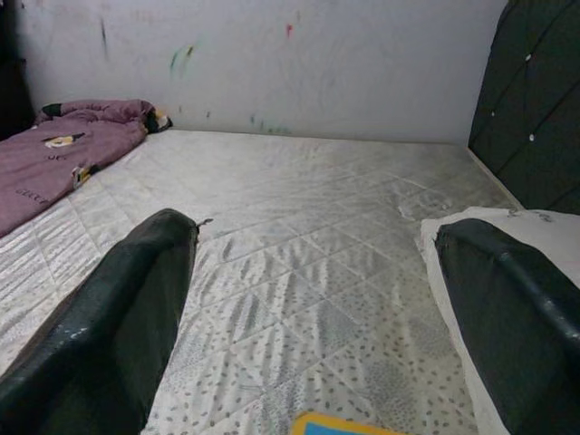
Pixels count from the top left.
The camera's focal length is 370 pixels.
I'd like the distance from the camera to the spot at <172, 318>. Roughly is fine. The spot at <172, 318> sits about 3 inches away.
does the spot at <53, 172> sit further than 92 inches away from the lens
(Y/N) N
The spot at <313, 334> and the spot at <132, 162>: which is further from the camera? The spot at <132, 162>, it's more distant.
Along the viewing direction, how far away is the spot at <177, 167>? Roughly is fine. I'd say 47 inches.
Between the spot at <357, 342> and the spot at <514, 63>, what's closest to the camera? Pretty sure it's the spot at <357, 342>.
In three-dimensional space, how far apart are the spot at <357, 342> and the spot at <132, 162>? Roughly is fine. It comes to 39 inches.
